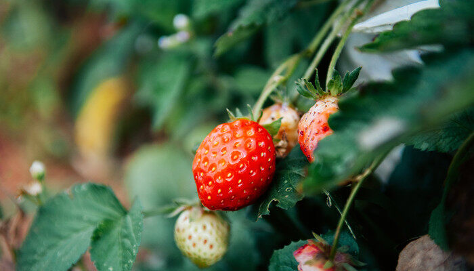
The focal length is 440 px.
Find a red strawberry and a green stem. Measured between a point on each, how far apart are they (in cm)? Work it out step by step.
Red strawberry: pixel (233, 165), depth: about 15.4 cm
Green stem: pixel (351, 200), depth: about 13.7 cm
Offset in the image plane: about 3.8 cm
Depth offset = 15.4 - 13.7 = 1.7 cm
Distance = sqrt(offset in the image plane^2 + depth offset^2) = sqrt(3.8^2 + 1.7^2) = 4.2 cm
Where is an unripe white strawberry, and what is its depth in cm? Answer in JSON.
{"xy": [202, 236], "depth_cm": 17.3}
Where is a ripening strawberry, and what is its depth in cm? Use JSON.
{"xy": [321, 108], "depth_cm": 15.0}
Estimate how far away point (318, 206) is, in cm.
21.1
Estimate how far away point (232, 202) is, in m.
0.157
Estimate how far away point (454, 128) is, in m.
0.145
